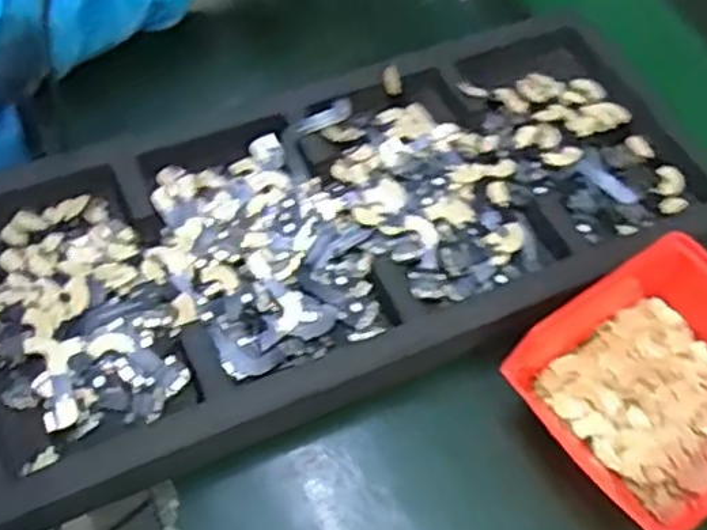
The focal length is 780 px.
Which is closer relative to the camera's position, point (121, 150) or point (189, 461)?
point (189, 461)

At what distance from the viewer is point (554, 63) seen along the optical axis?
23.17 inches

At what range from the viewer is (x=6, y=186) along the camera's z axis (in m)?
0.49

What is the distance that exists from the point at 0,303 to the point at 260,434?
173 mm

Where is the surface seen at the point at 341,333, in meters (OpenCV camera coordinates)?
(-0.007, 0.040, 0.457)

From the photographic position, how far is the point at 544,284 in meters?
0.45

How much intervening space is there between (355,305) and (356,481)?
0.10 meters

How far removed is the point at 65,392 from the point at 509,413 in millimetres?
245

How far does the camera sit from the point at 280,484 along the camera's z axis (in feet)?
1.36

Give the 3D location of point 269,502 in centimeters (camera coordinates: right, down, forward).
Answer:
(-4.4, 12.5, 41.0)

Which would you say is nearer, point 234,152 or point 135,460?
point 135,460

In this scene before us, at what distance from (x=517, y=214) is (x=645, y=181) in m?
0.10

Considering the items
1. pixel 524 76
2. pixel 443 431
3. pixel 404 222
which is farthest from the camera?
pixel 524 76

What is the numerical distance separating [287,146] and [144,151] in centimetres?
9.1

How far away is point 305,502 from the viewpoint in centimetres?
41.0

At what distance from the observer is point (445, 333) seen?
433 millimetres

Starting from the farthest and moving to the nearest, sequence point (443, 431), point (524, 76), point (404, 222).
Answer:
1. point (524, 76)
2. point (404, 222)
3. point (443, 431)

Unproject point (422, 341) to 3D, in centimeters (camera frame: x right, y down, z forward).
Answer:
(3.8, 4.3, 43.0)

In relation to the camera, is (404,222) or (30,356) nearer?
(30,356)

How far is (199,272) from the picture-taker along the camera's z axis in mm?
475

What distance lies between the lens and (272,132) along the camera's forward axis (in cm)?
53.0

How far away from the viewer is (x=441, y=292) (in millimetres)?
474

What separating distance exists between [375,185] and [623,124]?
0.19 meters
